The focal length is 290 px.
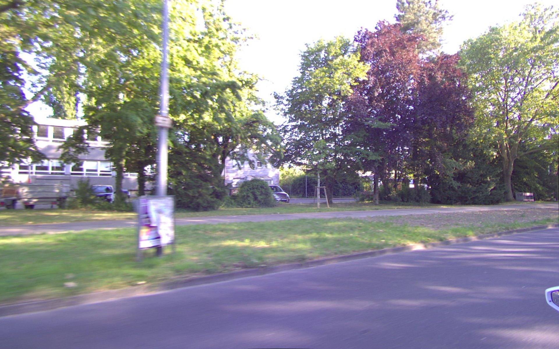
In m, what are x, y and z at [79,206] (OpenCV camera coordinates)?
(-9.88, 1.41, 14.04)

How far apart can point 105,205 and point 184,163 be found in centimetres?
448

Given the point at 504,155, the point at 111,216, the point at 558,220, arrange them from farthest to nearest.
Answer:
1. the point at 504,155
2. the point at 558,220
3. the point at 111,216

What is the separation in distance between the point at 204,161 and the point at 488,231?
15.2m

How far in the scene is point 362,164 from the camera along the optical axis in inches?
932

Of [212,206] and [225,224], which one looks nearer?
[225,224]

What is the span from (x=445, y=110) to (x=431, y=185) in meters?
14.9

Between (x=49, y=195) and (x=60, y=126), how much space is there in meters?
19.6

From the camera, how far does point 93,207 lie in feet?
46.0

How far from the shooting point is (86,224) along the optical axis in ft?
27.7

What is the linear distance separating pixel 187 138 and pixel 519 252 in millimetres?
16372

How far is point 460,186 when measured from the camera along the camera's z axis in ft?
92.7

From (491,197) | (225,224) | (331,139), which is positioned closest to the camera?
(225,224)

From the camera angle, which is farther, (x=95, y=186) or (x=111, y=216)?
(x=95, y=186)

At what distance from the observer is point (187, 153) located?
53.6 feet

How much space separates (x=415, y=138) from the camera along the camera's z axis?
23.6 metres

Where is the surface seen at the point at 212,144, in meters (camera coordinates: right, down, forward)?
(-3.81, -1.69, 15.87)

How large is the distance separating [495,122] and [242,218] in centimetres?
3755

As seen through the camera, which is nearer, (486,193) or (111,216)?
(111,216)

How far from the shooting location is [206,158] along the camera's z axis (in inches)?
627

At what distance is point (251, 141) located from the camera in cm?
1894

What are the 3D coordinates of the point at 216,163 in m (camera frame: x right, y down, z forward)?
(-3.74, -0.72, 16.33)

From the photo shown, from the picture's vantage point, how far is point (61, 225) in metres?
8.20
